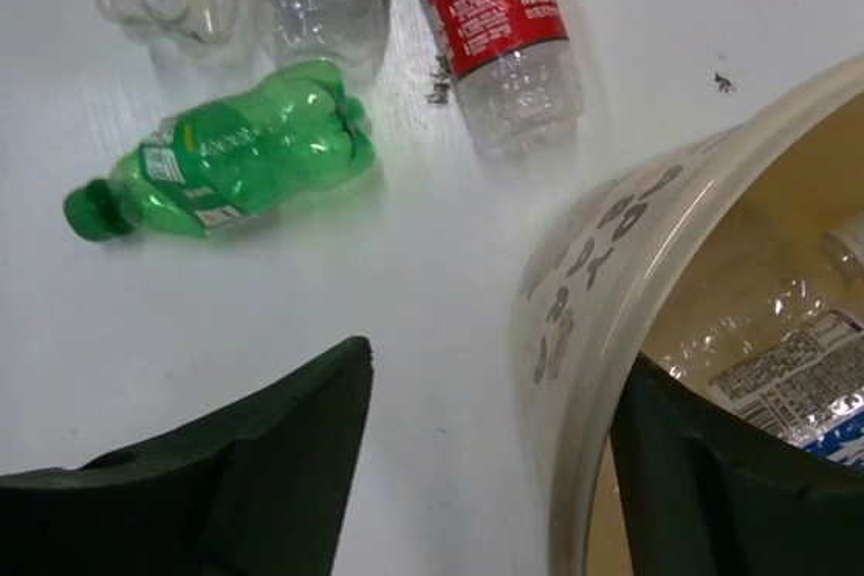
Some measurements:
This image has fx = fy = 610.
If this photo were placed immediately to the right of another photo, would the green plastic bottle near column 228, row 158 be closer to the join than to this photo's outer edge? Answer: yes
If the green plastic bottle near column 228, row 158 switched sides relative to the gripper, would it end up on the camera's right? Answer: yes
